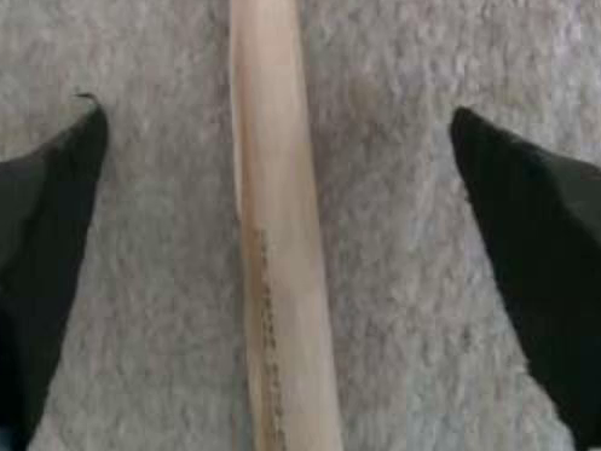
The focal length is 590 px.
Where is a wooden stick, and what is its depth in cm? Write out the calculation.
Position in the image: (287, 305)
Opposite edges: (234, 128), (307, 121)
Size in pixels = √((307 − 234)² + (128 − 121)²) = 73 px
Physical size ≈ 1.6 cm
Depth = focal length × physical size ÷ size in pixels = 590 × 1.6 ÷ 73 = 12.9 cm
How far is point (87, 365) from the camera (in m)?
0.133
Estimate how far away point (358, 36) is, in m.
0.138
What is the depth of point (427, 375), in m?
0.140
